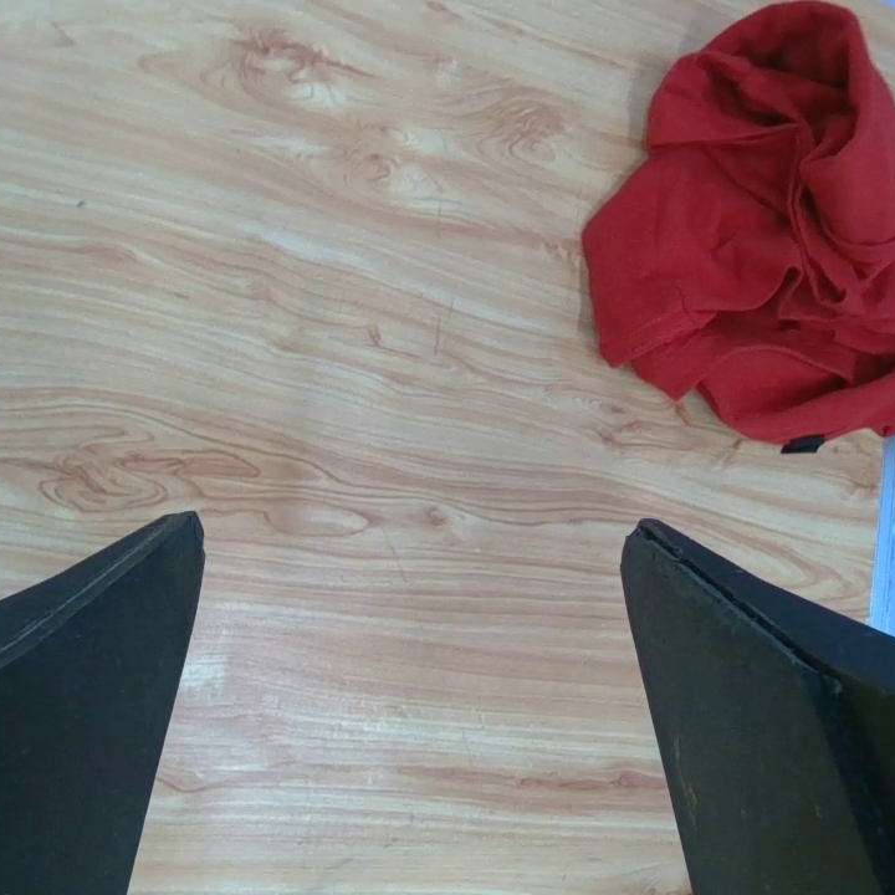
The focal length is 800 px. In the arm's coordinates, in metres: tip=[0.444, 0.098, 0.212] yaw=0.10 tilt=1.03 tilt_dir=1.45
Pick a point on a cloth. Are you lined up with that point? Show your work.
Cloth: at (812, 290)
Spot straight below the gripper: (255, 533)
Offset right in the picture ≈ 0.237 m
Offset up in the picture ≈ 0.108 m
Picture right, in the arm's axes = (cos(yaw), sin(yaw)) = (cos(0.10), sin(0.10)) = (0.995, 0.100)
Picture up, in the arm's axes = (-sin(yaw), cos(yaw)) = (-0.100, 0.995)
Move = offset right × picture right + offset up × picture up = 0.237 × (0.995, 0.100) + 0.108 × (-0.100, 0.995) = (0.225, 0.131) m
New position = tip + move = (0.444, 0.098) + (0.225, 0.131) = (0.669, 0.229) m
Distance to move = √(0.225² + 0.131²) = 0.260 m
Lined up (within 0.02 m)? 0.260 ≥ 0.02, so no
